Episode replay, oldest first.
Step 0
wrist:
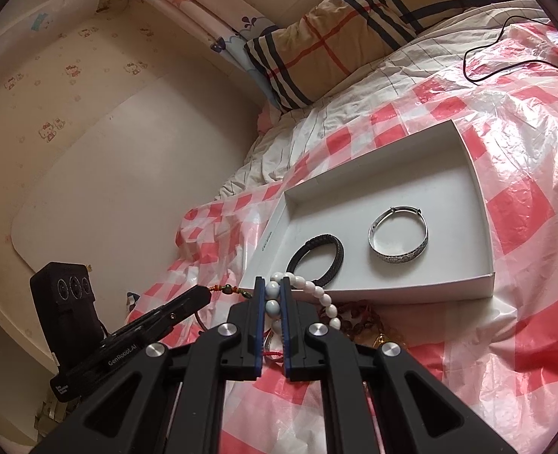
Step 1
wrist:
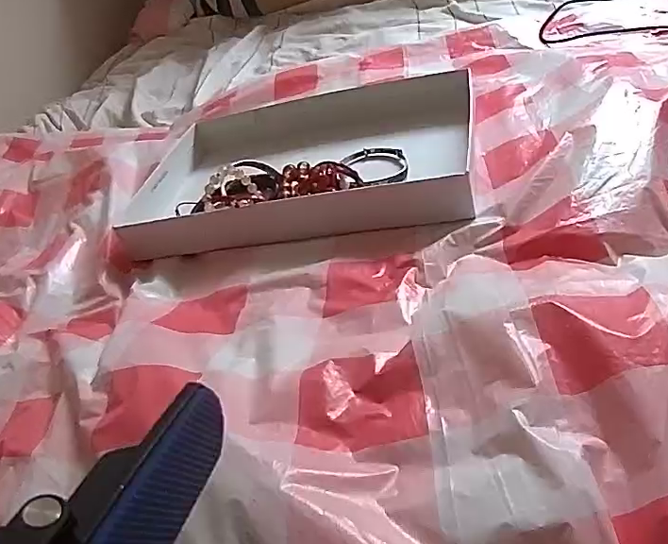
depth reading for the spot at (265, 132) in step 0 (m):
0.99
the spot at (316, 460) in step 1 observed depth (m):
0.22
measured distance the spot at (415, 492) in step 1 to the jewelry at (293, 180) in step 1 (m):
0.31
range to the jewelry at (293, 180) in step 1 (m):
0.46
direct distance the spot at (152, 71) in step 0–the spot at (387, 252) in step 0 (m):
1.27
